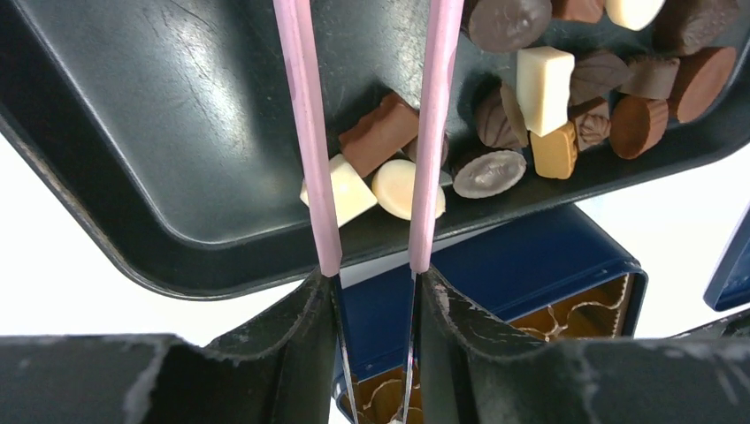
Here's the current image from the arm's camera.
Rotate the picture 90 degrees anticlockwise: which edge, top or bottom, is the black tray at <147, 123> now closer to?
Bottom

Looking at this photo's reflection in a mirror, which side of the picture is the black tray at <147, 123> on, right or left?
Right

